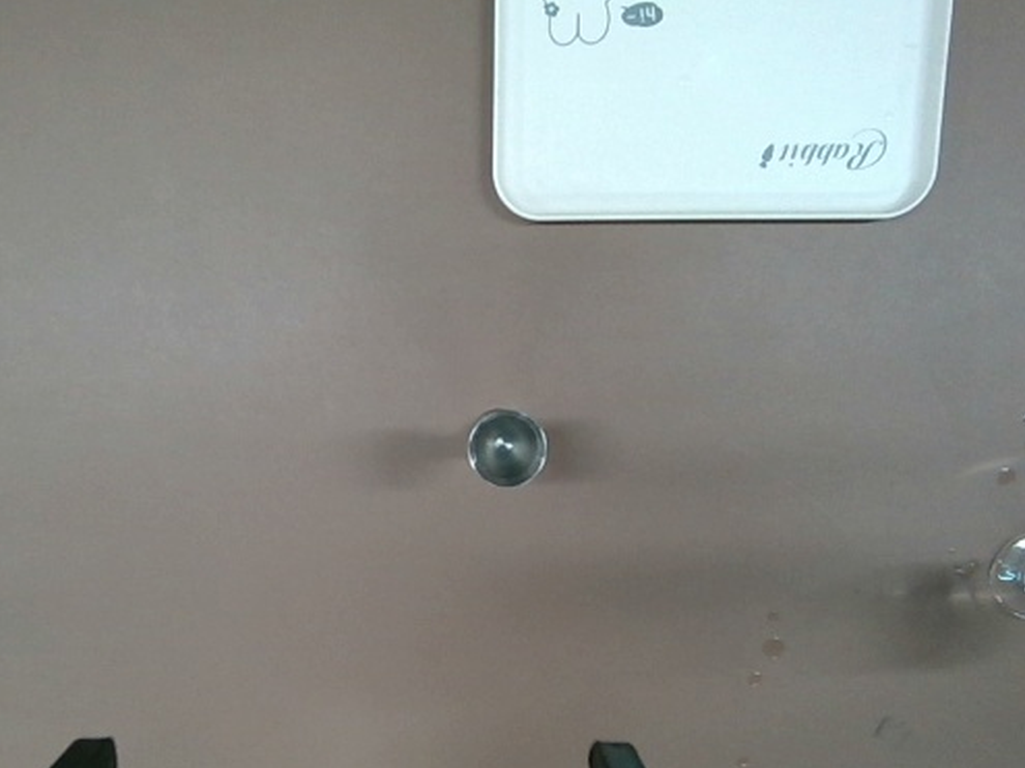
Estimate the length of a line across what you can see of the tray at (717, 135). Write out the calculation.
Physical span ~ 31.2 cm
Edges: (493, 101), (943, 101)
Span in the image = 943 - 493 = 450 px
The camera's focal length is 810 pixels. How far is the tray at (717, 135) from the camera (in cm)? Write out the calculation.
Distance = focal length * physical span / span in the image = 810 * 31.2 / 450 = 56.2 cm
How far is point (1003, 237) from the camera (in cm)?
56.7
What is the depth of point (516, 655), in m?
0.628
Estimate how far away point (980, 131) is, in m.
0.556
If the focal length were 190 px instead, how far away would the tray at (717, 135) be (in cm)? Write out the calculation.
Distance = focal length * physical span / span in the image = 190 * 31.2 / 450 = 13.2 cm
